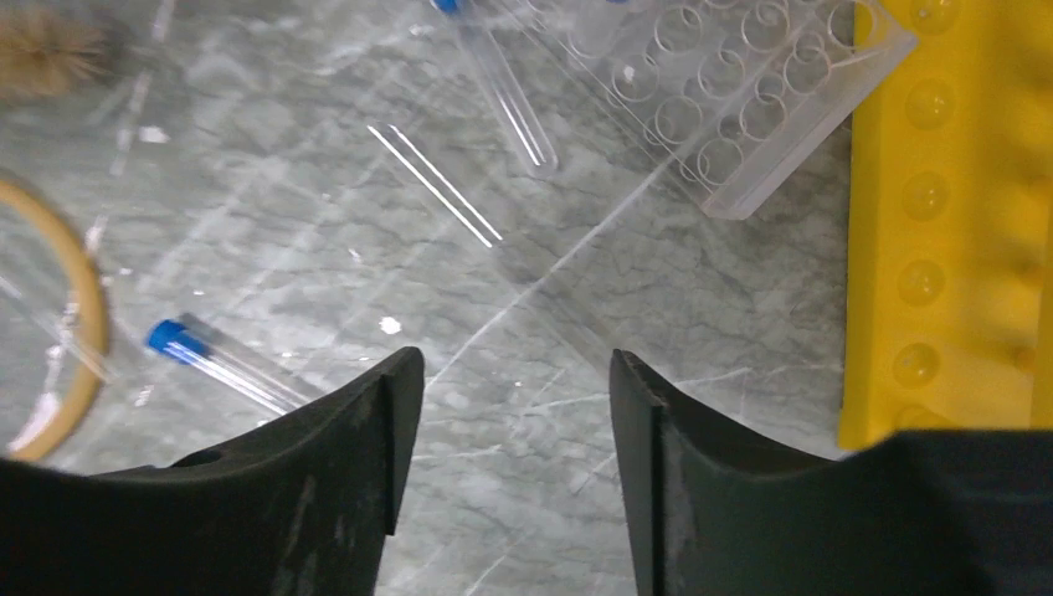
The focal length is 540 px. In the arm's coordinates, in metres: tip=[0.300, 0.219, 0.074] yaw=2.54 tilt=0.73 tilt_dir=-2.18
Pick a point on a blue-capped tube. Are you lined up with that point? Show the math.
Blue-capped tube: at (230, 363)
Going straight down, the gripper lands at: (521, 321)
Gap right in the image ≈ -0.117 m
Gap up in the image ≈ -0.016 m
Image right, in the arm's axes = (cos(yaw), sin(yaw)) = (cos(2.54), sin(2.54)) = (-0.824, 0.566)
Image up, in the arm's axes = (-sin(yaw), cos(yaw)) = (-0.566, -0.824)
Move = gap right × image right + gap up × image up = -0.117 × (-0.824, 0.566) + (-0.016) × (-0.566, -0.824) = (0.105, -0.053) m
Target = tip + move = (0.300, 0.219) + (0.105, -0.053) = (0.405, 0.166) m
Distance to move = √(0.105² + (-0.053)²) = 0.118 m
Lined up (within 0.02 m)? 0.118 ≥ 0.02, so no
